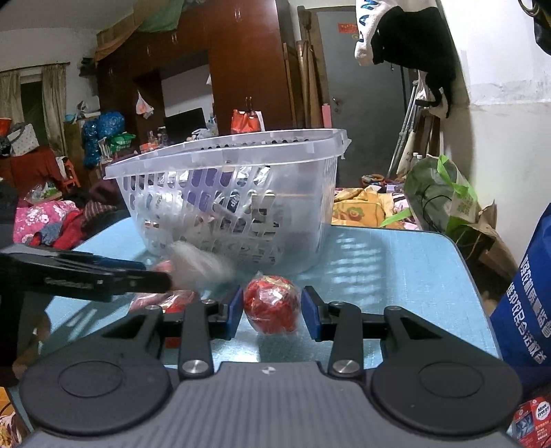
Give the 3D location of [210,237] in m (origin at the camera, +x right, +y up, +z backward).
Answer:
(-0.065, -0.007, -0.267)

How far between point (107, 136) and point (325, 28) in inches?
107.90

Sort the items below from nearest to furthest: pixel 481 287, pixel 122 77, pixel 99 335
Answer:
pixel 99 335
pixel 481 287
pixel 122 77

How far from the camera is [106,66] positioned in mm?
2417

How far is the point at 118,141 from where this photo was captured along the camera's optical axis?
2554 millimetres

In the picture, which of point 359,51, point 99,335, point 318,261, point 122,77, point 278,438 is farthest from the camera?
point 122,77

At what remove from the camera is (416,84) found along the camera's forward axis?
1276mm

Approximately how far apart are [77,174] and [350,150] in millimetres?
3548

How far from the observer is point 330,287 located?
0.231m

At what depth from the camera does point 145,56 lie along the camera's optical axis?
224.5 cm

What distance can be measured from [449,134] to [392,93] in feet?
4.495

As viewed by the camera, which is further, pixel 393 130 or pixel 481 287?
pixel 393 130

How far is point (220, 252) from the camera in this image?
0.275m

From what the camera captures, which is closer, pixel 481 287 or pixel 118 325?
pixel 118 325

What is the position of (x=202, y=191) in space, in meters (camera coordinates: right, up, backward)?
(-0.066, 0.038, -0.235)

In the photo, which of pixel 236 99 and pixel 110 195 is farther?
pixel 236 99

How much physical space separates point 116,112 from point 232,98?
1.622 metres

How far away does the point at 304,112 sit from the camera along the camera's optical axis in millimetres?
2356

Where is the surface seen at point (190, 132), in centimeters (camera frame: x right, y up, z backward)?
(-95.7, 115.3, -274.1)

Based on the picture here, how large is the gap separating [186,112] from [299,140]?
2.894 metres

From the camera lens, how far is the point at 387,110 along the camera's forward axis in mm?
2137

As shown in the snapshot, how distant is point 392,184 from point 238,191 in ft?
4.732

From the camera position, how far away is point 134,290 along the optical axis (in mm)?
170
